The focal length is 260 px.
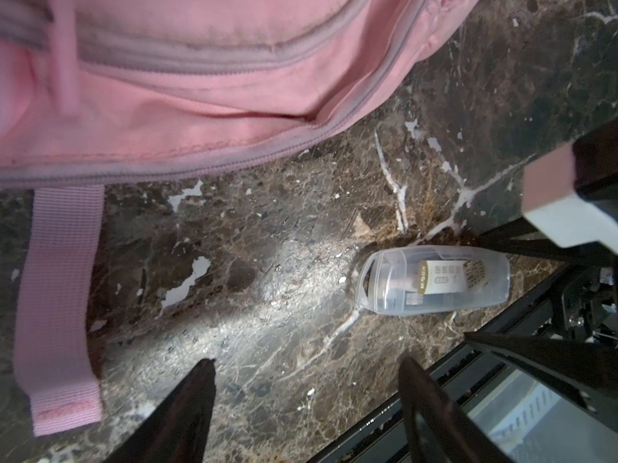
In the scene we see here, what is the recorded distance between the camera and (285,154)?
0.108 meters

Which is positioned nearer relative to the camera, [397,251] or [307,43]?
[307,43]

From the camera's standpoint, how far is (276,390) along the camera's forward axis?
16.5 cm

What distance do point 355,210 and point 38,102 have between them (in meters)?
0.158

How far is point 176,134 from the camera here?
0.325ft

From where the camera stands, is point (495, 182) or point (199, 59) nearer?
point (199, 59)

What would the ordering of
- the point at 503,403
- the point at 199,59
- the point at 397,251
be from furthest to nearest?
the point at 503,403 > the point at 397,251 > the point at 199,59

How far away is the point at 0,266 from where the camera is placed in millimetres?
110

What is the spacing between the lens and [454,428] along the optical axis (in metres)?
0.064

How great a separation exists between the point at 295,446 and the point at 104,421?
112 millimetres

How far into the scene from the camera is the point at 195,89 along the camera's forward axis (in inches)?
3.76

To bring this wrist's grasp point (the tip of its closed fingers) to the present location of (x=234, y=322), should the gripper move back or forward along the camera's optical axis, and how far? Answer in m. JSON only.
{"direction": "forward", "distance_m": 0.056}

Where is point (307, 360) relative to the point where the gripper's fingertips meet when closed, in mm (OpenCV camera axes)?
(2, 30, 76)

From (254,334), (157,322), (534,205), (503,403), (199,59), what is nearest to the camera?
(199,59)

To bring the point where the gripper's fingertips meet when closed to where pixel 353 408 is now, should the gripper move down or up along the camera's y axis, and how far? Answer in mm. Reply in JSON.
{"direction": "down", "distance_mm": 70}

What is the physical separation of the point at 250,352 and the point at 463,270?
15.9cm

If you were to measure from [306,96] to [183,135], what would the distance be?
0.054 m

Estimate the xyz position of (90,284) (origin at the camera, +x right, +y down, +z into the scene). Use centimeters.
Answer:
(-10.5, 2.4, 12.3)

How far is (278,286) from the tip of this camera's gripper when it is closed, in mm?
69

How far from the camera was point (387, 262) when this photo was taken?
173 millimetres

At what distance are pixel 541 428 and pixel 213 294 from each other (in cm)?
35.8

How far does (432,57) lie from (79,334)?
10.64 inches

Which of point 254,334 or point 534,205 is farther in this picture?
point 254,334

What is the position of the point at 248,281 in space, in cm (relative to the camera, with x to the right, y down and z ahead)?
(-3.5, 2.7, 15.2)

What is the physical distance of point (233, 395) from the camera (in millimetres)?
154

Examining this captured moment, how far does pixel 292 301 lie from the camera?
16.4 centimetres

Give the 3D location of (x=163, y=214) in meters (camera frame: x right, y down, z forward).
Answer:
(-0.075, -0.008, 0.132)
